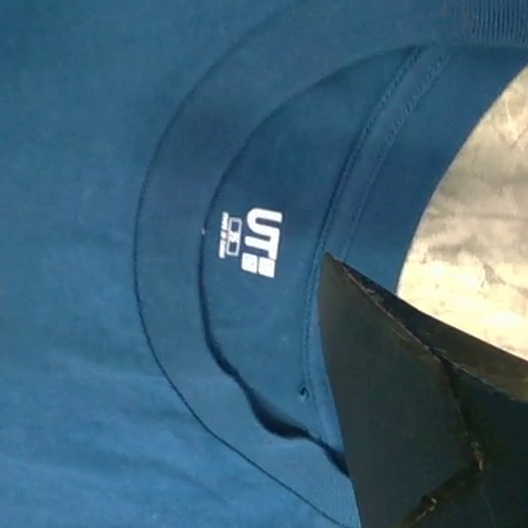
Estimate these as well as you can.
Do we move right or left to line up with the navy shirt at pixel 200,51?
right
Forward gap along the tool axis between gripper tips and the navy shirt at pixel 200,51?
around 0.065 m
